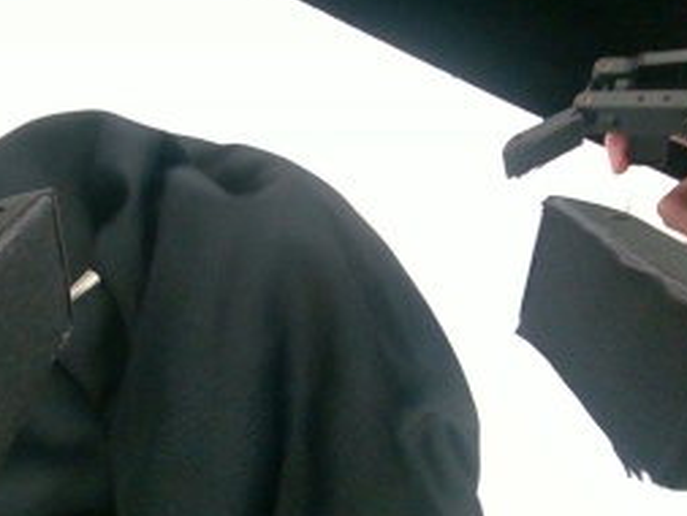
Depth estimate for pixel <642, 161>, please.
32.1 cm
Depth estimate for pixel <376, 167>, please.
37.5 cm
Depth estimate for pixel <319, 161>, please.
35.8 cm
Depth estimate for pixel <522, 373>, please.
28.8 cm
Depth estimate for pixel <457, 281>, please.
32.1 cm
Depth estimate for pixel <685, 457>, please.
7.8 cm
